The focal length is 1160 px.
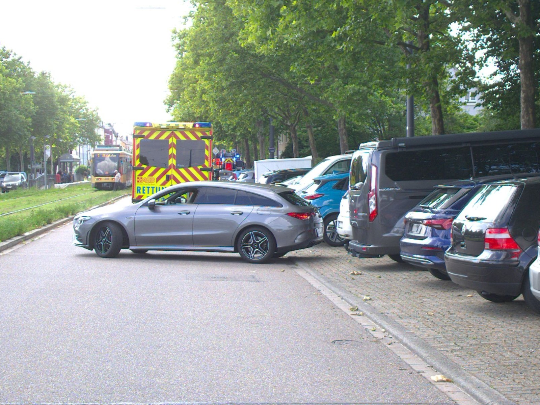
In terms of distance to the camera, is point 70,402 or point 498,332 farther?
point 498,332

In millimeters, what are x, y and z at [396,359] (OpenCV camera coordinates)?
(1079, 1331, 9911)

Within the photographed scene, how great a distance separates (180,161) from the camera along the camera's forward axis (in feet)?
102

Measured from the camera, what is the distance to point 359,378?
879 centimetres

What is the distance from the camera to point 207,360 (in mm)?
9733

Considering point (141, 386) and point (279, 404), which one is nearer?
point (279, 404)

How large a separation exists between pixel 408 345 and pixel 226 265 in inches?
365

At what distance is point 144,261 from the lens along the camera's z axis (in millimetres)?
20276

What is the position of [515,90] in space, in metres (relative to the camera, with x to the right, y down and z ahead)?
(8.57, -3.88, 40.47)

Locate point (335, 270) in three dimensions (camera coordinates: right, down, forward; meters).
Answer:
(1.08, 1.10, 18.93)

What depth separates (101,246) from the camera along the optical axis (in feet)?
69.3

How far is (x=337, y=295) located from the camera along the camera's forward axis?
1505 centimetres

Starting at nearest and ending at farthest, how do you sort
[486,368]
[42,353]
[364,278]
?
[486,368], [42,353], [364,278]

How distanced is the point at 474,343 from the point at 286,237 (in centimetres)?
988

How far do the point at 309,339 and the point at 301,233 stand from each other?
9192 mm

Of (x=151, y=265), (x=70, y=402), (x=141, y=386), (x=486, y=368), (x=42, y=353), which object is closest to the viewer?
(x=70, y=402)

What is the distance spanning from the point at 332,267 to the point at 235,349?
9.06 meters

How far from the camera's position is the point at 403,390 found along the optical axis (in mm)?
8454

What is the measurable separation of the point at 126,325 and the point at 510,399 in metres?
4.89

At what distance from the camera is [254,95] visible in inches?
2368

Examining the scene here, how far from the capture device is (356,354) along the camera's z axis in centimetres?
1015

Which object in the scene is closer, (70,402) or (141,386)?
(70,402)

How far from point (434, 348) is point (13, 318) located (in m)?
4.64
